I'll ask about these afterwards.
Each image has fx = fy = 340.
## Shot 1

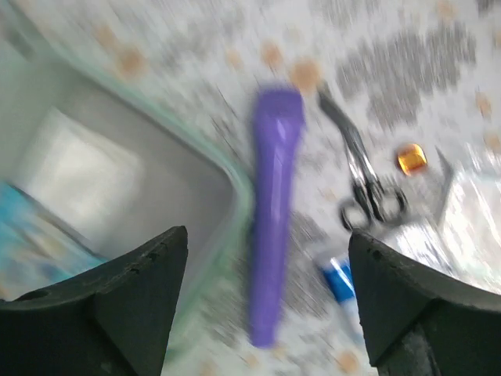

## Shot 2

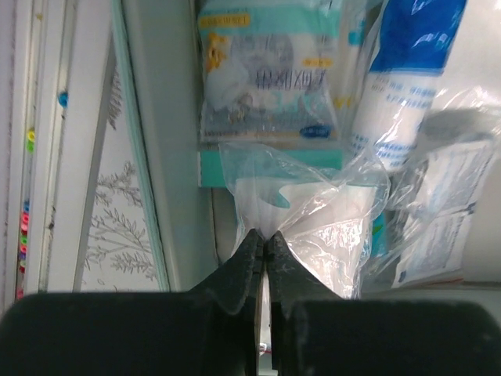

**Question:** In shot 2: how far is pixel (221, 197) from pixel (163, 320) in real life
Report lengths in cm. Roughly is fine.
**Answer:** roughly 18cm

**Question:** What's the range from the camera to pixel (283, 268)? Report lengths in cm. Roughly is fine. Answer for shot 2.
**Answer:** roughly 9cm

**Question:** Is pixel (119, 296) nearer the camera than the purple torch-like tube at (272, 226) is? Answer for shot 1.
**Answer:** yes

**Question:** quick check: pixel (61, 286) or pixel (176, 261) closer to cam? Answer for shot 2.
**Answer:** pixel (176, 261)

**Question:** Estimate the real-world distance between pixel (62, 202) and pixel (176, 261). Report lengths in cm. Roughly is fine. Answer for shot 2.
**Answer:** roughly 16cm

